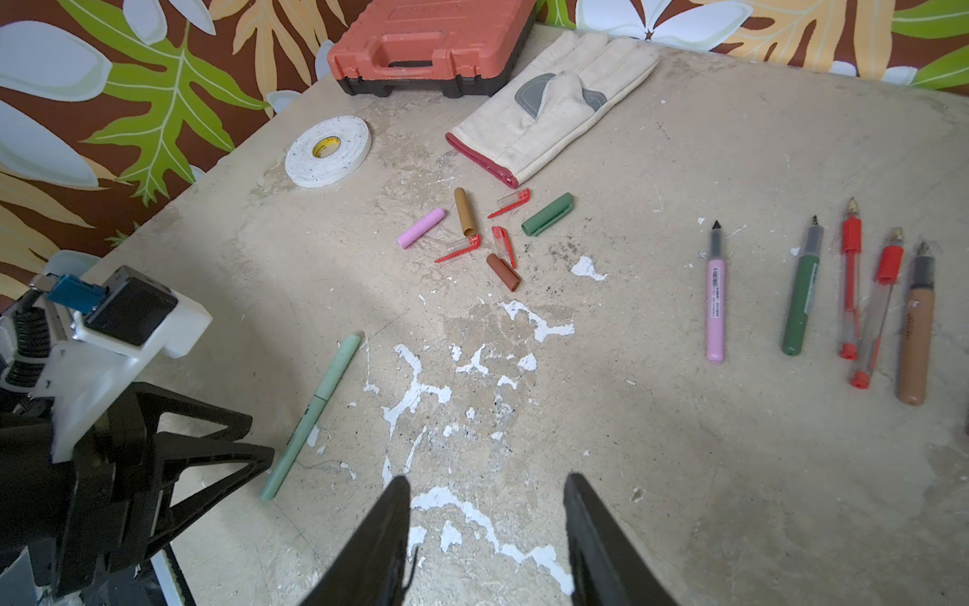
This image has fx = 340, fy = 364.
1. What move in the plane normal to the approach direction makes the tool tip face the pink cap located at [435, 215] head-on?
5.3 cm left and 0.3 cm up
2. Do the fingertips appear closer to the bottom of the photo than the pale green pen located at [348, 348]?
yes
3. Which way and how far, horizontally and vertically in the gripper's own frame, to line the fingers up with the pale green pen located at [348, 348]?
12.4 cm left and 8.5 cm down
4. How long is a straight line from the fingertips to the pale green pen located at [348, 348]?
24.6 cm
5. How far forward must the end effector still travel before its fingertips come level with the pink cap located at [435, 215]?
30.0 cm
